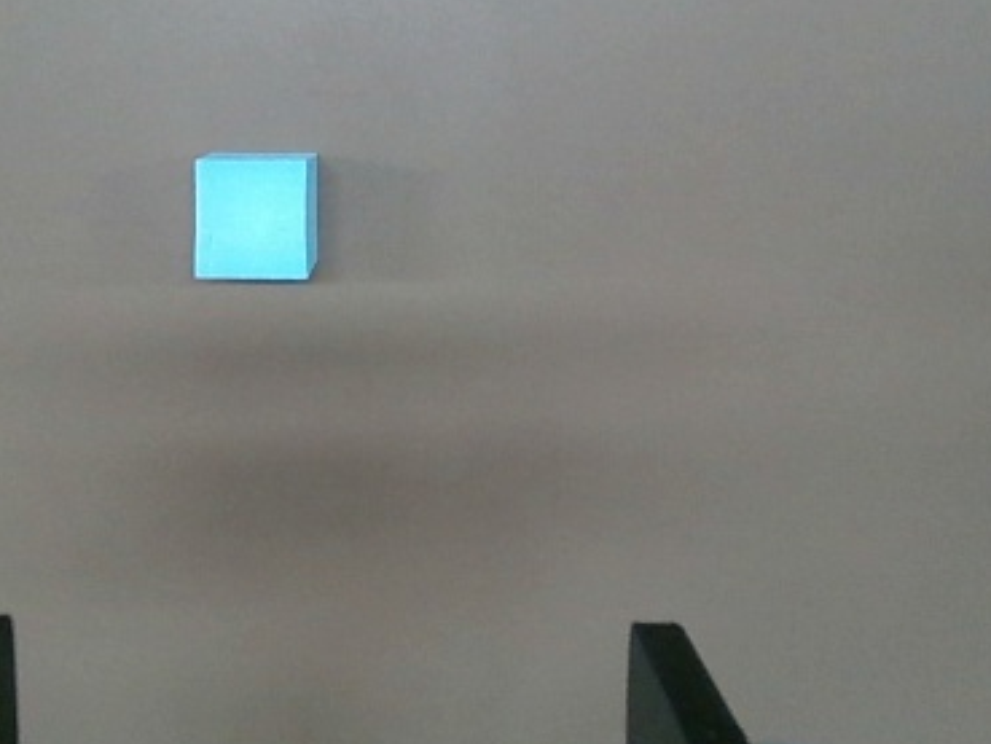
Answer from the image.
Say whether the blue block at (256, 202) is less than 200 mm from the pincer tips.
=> no
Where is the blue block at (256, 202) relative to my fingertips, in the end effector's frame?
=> left 60 mm / up 53 mm / forward 376 mm
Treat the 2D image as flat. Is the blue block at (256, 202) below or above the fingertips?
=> above
